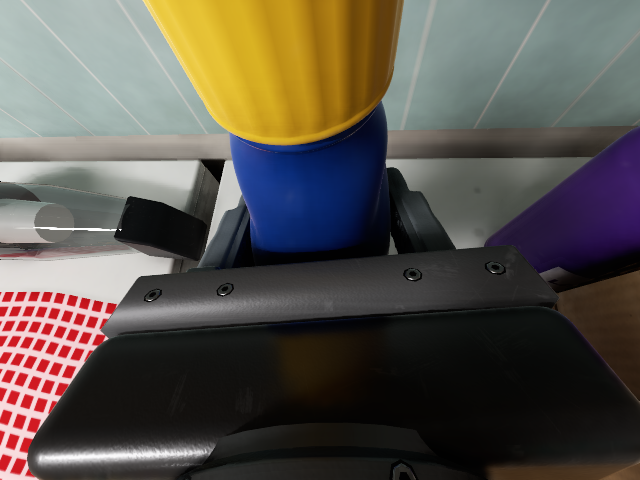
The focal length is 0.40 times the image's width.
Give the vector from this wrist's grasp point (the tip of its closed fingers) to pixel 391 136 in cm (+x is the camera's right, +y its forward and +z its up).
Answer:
(10.9, 26.2, 13.1)

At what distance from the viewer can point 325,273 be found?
7.5cm

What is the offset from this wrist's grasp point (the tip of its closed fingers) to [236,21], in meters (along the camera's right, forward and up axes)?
(-0.013, -0.123, 0.001)

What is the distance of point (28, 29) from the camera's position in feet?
0.974

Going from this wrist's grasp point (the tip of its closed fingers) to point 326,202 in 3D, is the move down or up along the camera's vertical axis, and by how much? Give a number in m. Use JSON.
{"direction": "down", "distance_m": 0.018}

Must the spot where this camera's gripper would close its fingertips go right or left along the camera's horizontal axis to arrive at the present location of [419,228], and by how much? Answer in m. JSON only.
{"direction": "right", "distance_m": 0.037}

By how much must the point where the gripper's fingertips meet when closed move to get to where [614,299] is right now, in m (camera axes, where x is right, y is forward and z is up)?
(0.185, 0.011, -0.067)

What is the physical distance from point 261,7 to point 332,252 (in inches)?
2.57

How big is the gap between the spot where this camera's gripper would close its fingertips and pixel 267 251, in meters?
0.075

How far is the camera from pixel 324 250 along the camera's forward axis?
0.089 m

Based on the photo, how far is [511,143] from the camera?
42.1 centimetres

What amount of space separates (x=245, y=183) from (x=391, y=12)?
56 mm

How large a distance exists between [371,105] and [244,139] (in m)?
0.031

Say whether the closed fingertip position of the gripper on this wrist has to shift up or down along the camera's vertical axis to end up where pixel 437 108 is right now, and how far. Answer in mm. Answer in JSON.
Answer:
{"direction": "up", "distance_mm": 144}

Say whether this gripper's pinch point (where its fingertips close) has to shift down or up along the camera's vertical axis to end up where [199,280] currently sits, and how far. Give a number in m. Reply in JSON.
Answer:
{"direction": "down", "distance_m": 0.041}

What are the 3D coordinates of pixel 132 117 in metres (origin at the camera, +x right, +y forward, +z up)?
(-0.282, 0.410, 0.184)

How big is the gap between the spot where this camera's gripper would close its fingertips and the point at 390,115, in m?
0.274

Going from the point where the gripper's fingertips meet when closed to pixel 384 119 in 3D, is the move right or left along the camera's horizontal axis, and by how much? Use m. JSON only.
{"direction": "right", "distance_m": 0.018}

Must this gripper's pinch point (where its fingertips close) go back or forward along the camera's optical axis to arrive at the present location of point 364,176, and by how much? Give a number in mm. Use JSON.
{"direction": "back", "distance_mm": 81}

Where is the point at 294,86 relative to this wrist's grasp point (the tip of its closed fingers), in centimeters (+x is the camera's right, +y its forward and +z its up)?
(-0.6, -11.3, -0.2)
